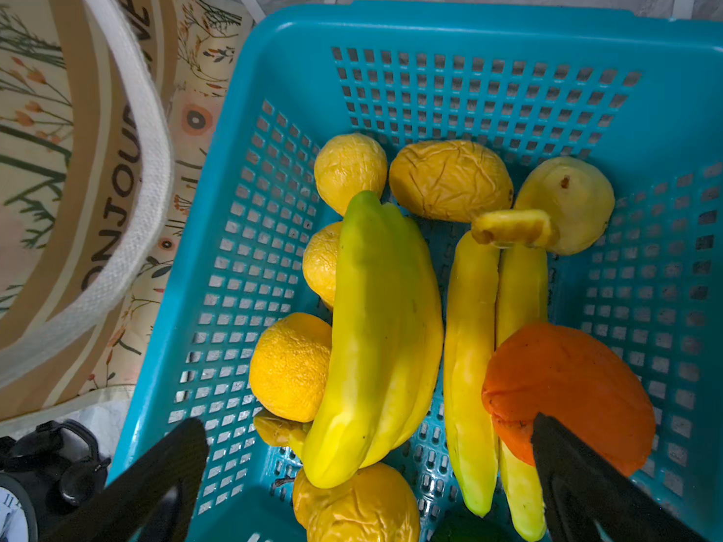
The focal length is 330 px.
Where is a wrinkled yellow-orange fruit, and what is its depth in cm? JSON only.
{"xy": [448, 179], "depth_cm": 20.6}
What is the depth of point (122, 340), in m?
0.282
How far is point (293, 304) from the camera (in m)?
0.265
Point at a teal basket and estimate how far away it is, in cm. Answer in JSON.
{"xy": [673, 102], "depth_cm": 15.6}
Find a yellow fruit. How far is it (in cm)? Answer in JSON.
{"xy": [289, 366], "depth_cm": 19.9}
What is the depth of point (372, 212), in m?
0.187
